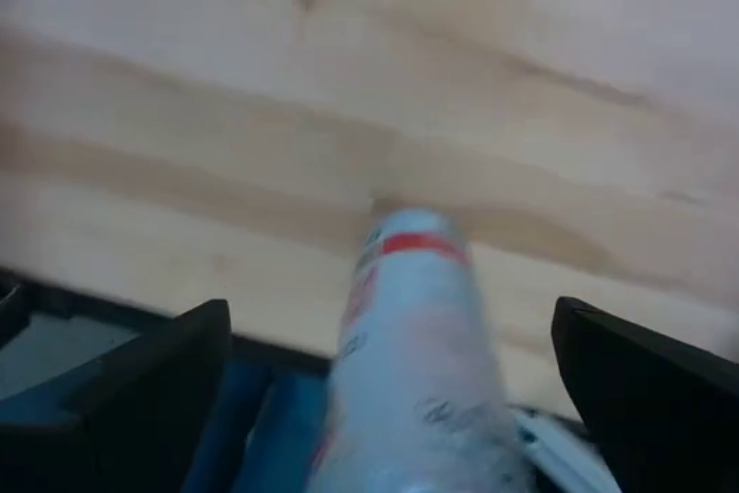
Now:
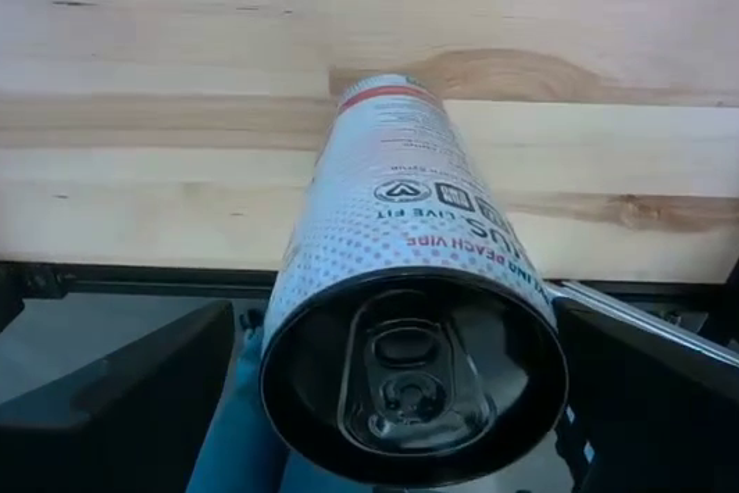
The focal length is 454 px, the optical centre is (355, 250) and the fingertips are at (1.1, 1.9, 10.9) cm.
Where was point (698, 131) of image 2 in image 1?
[686, 319]
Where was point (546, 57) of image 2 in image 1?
[569, 230]
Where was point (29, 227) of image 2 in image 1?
[58, 252]
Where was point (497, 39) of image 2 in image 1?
[530, 205]
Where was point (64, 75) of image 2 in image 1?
[131, 137]
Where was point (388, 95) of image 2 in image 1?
[430, 251]
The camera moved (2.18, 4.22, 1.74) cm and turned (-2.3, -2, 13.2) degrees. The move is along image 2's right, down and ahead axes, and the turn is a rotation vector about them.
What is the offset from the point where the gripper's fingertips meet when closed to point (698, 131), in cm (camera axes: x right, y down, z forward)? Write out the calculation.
In image 1: (686, 319)
Lens distortion: small
Corrected for the turn = (686, 319) rotated by (2.3, 2, -13.2) degrees = (715, 221)
Disparity in y = 221 - 131 = 90 px
Pixels from centre = 221 - 250 = -29 px
Depth = (focal length * move down - pixels from centre * move ahead) / disparity = (454 * 4.22 - (-29) * 1.74) / 90 = (1915.88 - (-50.46)) / 90 = 1966.34 / 90 = 21.8 cm
Right of the camera ~ 16.7 cm
Down from the camera ~ -5.9 cm
Offset = (right, down, depth) - fingertips = (16.7, -5.9, 21.8) - (1.1, 1.9, 10.9) = (15.6, -7.8, 10.9) cm
Would the fingertips close on that exact spot? no
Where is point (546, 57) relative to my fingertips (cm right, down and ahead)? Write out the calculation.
In image 1: (569, 230)
Lens distortion: small
Corrected for the turn = (569, 230) rotated by (2.3, 2, -13.2) degrees = (577, 160)
Disparity in y = 160 - 57 = 103 px
Pixels from centre = 160 - 250 = -90 px
Depth = (focal length * move down - pixels from centre * move ahead) / disparity = (454 * 4.22 - (-90) * 1.74) / 103 = (1915.88 - (-156.6)) / 103 = 2072.48 / 103 = 20.1 cm
Right of the camera ~ 8.6 cm
Down from the camera ~ -8.7 cm
Offset = (right, down, depth) - fingertips = (8.6, -8.7, 20.1) - (1.1, 1.9, 10.9) = (7.5, -10.6, 9.2) cm
Would the fingertips close on that exact spot? no
